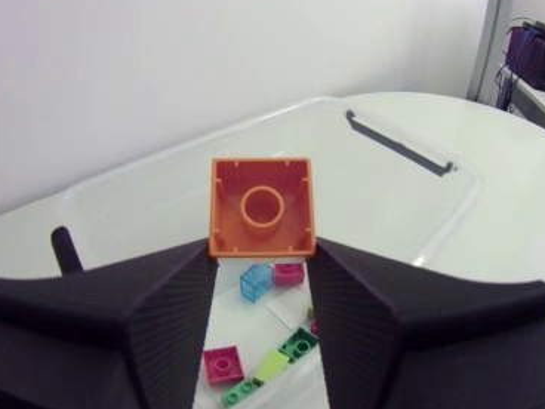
Question: Determine whether the spot at pixel (268, 37) is positioned at a distance of less than 40in from the camera. Write 1 for yes and 0 for no.
Answer: 1

Question: Determine whether the orange brick located at (262, 208) is positioned at a distance of less than 2.2in from the camera. Write 1 for yes and 0 for no.
Answer: 0

Question: Determine whether the spot at pixel (335, 88) is positioned at a distance of less than 10in from the camera. Write 1 for yes and 0 for no.
Answer: 0

Question: Determine whether the container located at (142, 184) is positioned at a distance of less than 4in from the camera. Write 1 for yes and 0 for no.
Answer: 0

Question: Determine whether the spot at pixel (77, 100) is positioned at a distance of less than 9in from the camera. Write 1 for yes and 0 for no.
Answer: 0

Question: Determine whether the spot at pixel (462, 172) is positioned at a distance of less than 4in from the camera. Write 1 for yes and 0 for no.
Answer: 0

Question: Find the depth of the spot at pixel (385, 153). Tell me briefly.
Answer: The camera is separated from the spot at pixel (385, 153) by 12in.

Question: What's the depth to the spot at pixel (171, 185)? Tell me briefly.
Answer: The estimated depth of the spot at pixel (171, 185) from the camera is 10in.

